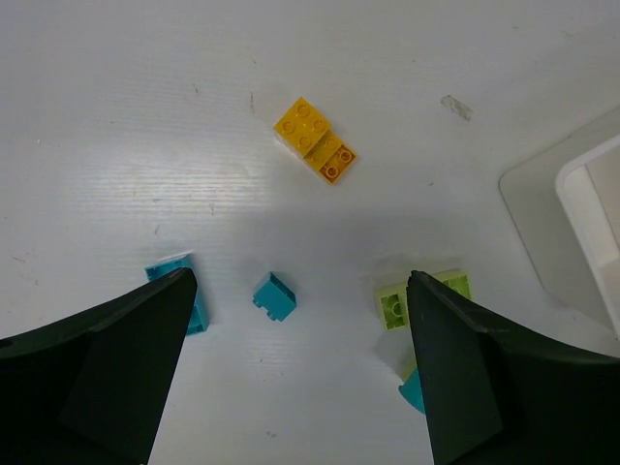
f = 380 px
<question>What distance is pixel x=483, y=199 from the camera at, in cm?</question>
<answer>33.7 centimeters</answer>
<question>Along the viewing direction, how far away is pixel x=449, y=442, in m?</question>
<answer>0.102 meters</answer>
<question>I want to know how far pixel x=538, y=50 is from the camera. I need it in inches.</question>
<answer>12.8 inches</answer>
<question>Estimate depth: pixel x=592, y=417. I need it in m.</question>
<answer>0.055 meters</answer>
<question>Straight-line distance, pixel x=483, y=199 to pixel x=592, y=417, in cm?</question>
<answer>30.9 centimeters</answer>
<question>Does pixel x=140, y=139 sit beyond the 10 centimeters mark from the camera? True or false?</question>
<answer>true</answer>
